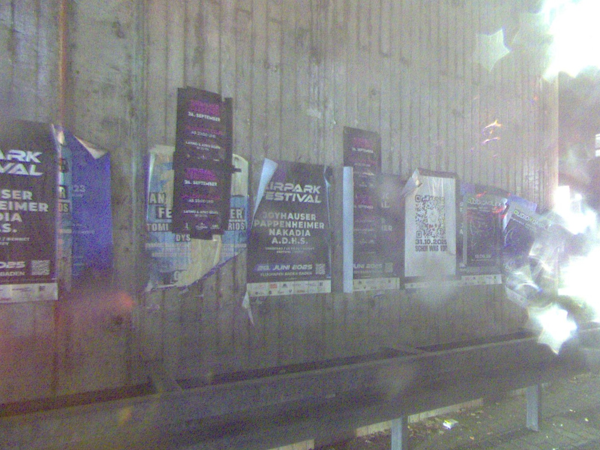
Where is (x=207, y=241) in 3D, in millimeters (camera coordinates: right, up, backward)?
(-539, -95, -2655)

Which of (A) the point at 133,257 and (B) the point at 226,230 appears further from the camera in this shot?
(B) the point at 226,230

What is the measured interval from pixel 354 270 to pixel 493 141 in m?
1.88

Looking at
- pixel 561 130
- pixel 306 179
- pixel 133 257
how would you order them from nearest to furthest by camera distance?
pixel 133 257, pixel 306 179, pixel 561 130

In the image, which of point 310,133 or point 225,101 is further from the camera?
point 310,133

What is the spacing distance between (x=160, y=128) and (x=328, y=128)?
1.09 m

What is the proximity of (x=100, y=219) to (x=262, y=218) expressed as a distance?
90 centimetres

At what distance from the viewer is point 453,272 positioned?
3.54 m

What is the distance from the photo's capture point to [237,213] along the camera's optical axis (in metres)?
2.74

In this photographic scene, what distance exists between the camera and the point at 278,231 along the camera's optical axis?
9.32ft

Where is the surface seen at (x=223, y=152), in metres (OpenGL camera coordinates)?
(-0.45, 0.41, -2.67)

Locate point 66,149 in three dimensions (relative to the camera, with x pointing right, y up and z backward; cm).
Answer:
(-119, 37, -240)

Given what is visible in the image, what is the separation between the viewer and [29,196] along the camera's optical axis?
2.25 meters

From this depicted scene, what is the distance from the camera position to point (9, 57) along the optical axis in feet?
7.39

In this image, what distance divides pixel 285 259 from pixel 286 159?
0.63 m

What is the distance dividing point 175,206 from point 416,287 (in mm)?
1892

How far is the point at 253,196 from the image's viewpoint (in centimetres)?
275

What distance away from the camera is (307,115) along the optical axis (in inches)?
117

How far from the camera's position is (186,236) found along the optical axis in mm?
2578

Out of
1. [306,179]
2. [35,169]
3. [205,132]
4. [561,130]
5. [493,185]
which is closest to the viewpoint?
[35,169]

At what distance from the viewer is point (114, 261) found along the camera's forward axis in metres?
2.45

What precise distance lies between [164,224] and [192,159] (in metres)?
0.40

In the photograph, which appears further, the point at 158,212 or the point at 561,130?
the point at 561,130
